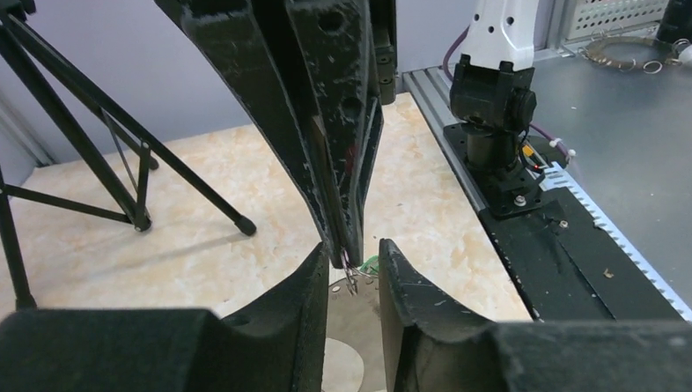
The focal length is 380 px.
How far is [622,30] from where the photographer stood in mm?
723

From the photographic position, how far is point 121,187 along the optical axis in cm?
48.1

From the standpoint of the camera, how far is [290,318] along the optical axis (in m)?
0.07

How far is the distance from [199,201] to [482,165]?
0.40 m

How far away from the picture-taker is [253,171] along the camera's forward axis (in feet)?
1.95

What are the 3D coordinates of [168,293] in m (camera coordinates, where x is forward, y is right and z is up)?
(0.444, -0.206, -0.114)

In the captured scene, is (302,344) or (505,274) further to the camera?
(505,274)

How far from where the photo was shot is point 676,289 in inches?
13.54

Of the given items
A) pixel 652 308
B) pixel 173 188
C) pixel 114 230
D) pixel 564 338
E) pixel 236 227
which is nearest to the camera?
pixel 564 338

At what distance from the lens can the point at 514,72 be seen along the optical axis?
0.38m

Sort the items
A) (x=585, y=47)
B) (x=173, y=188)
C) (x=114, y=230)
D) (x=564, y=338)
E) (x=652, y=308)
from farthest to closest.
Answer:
(x=585, y=47), (x=173, y=188), (x=114, y=230), (x=652, y=308), (x=564, y=338)

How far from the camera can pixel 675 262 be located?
0.36 meters

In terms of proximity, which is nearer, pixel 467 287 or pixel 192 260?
pixel 467 287

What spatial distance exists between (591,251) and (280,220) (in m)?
0.36

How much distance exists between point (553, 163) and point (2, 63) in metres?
0.88

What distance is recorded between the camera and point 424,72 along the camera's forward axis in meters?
0.74

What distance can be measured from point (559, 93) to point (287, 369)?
681 millimetres

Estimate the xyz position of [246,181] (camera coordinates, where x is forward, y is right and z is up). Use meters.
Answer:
(0.580, -0.151, 0.023)

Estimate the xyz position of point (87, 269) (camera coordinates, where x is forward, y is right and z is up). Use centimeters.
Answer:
(49.4, -33.4, -9.5)

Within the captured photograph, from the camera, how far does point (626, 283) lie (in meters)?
0.35

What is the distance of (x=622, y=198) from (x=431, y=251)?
235 mm

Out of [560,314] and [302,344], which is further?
[560,314]

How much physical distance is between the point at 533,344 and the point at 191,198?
591 mm
